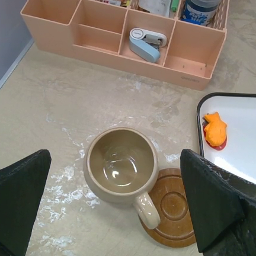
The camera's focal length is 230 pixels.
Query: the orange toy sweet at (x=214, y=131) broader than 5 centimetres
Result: nope
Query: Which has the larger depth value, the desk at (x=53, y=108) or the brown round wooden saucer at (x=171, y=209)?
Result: the desk
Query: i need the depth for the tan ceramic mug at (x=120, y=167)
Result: 35.4 centimetres
